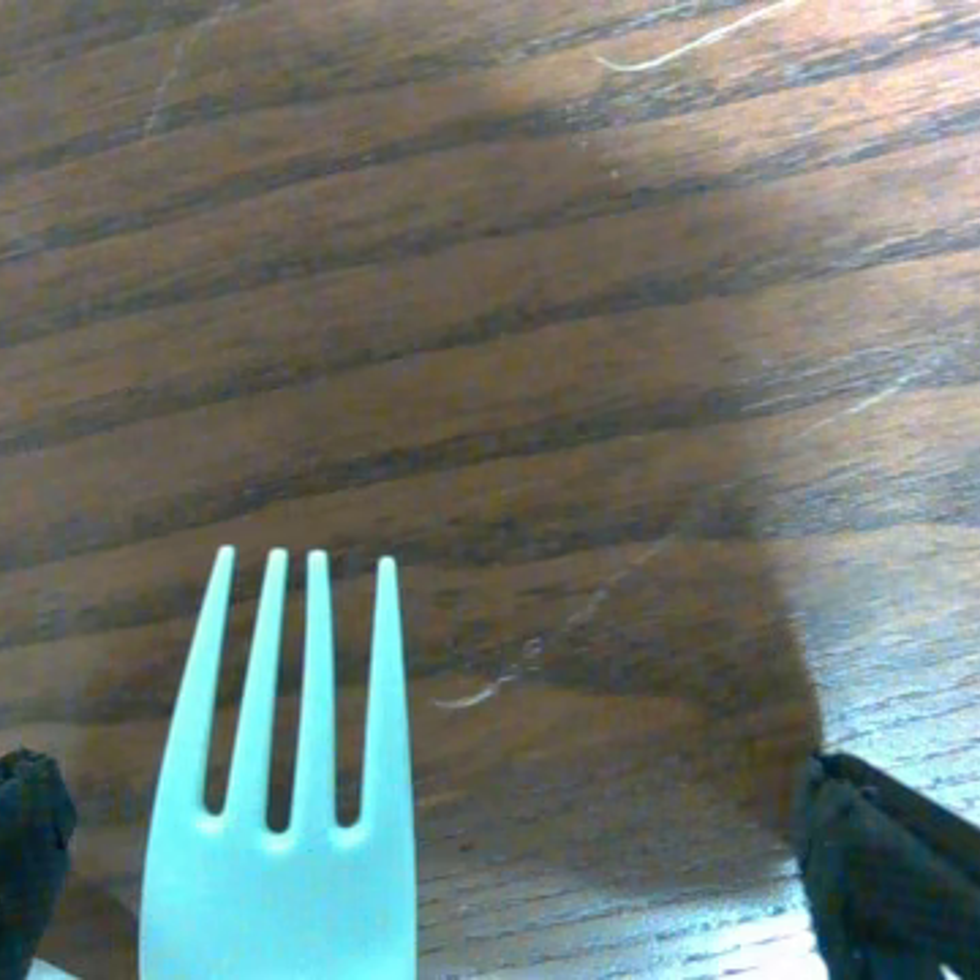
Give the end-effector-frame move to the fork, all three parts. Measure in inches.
left 0.6, then down 0.3, then back 0.3
